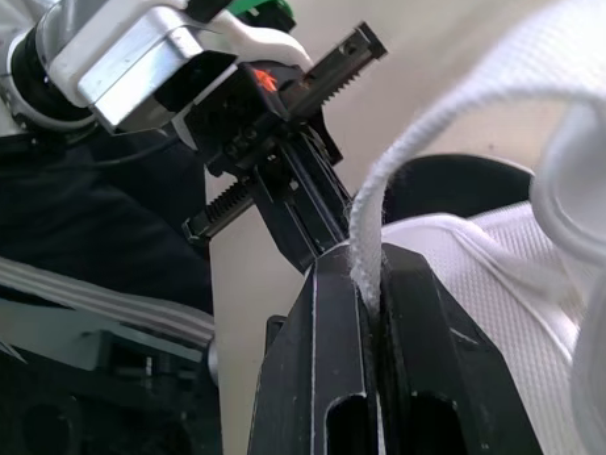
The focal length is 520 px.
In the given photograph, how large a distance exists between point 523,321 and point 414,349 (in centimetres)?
9.4

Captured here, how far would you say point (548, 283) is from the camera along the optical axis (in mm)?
145

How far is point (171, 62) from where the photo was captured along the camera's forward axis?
161 mm

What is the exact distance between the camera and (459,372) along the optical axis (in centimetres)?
6.3

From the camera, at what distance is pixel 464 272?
0.536ft

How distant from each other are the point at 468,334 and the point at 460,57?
194mm

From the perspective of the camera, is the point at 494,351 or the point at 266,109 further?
the point at 266,109

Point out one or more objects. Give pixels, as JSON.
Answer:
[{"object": "white strap", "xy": [488, 79]}]

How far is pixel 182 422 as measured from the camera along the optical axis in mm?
364

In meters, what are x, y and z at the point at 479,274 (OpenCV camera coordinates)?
(0.056, 0.015, 0.162)

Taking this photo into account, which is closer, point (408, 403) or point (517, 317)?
point (408, 403)

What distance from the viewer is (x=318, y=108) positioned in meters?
0.193

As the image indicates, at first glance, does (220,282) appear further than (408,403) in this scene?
Yes

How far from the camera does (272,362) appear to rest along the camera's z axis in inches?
2.70

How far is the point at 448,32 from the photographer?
243 mm

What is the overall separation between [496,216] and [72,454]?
0.807 feet

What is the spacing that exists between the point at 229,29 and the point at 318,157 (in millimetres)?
56

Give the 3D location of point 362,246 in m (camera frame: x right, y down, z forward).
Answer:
(0.009, 0.003, 0.077)
